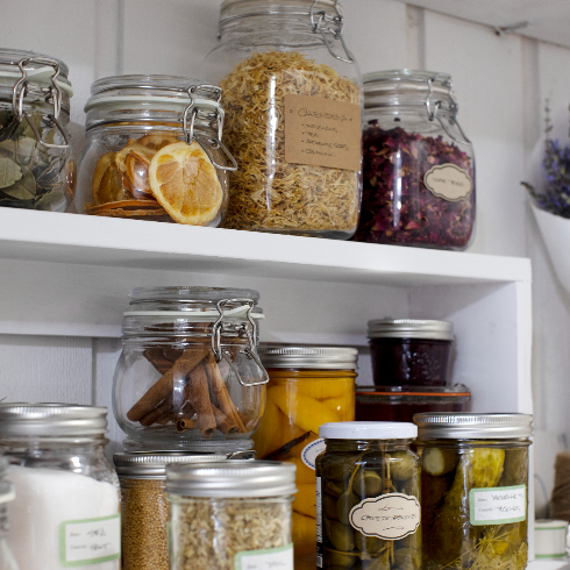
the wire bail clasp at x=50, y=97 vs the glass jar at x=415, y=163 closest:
The wire bail clasp.
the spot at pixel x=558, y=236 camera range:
120.3 cm.
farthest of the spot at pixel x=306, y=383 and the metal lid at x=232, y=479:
The spot at pixel x=306, y=383.
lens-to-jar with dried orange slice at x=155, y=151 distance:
84.6 cm.
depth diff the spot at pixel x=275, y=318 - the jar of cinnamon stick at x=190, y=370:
19.0 cm.
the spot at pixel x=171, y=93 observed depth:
86.8 cm.
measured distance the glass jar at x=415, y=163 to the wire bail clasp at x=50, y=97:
31.9 cm.
